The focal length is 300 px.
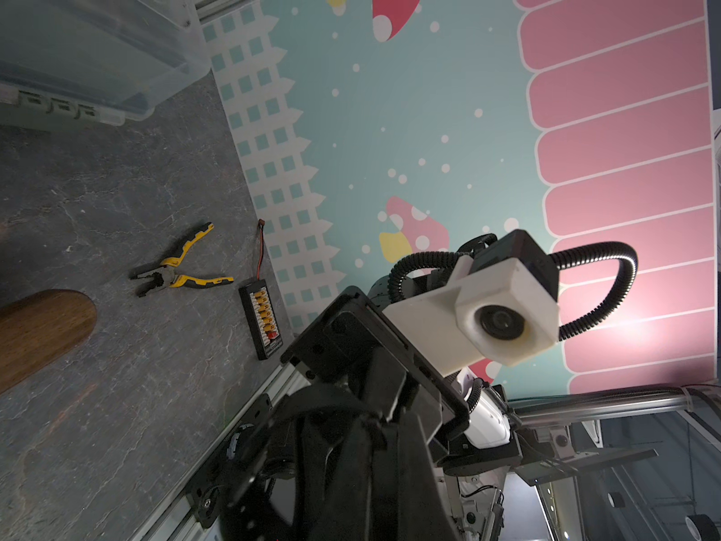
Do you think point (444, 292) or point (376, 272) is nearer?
point (444, 292)

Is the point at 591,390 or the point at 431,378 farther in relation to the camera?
the point at 591,390

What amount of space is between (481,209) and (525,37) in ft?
1.036

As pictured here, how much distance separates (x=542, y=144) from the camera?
0.581m

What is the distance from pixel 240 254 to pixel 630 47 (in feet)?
2.720

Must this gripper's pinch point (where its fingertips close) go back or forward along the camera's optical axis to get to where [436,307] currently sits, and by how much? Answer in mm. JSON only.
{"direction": "forward", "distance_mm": 64}

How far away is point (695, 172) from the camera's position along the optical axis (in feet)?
1.723

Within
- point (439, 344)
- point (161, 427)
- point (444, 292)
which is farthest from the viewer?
point (161, 427)

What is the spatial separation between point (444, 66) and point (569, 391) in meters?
0.740

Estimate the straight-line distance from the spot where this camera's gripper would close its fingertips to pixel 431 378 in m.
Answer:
0.087

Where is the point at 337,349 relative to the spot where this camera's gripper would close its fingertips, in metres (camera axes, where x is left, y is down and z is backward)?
(0.020, -0.008, -0.073)

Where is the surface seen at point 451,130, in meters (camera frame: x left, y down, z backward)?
(-0.194, -0.277, -0.620)

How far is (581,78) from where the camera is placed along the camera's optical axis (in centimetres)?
54.1

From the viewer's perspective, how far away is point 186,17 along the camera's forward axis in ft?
0.925

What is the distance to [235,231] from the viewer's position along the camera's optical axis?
63.3cm

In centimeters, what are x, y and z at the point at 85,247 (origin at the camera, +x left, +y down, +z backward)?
(31.7, -2.5, -37.6)

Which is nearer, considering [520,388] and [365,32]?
[365,32]

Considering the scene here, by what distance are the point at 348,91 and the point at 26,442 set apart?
2.224 feet

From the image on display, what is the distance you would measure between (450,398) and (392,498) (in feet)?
0.415

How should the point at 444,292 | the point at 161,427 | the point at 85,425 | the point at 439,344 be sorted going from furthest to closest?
1. the point at 161,427
2. the point at 85,425
3. the point at 439,344
4. the point at 444,292

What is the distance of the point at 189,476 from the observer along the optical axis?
0.443 meters

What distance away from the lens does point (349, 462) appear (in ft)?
0.243

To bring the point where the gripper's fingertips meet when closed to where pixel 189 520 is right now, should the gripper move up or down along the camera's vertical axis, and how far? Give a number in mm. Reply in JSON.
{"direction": "down", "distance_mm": 261}

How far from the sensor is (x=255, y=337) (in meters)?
0.615

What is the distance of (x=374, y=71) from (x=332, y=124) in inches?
5.32

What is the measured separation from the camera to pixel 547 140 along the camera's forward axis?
22.72 inches

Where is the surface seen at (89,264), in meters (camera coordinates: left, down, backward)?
(0.312, -0.007, -0.376)
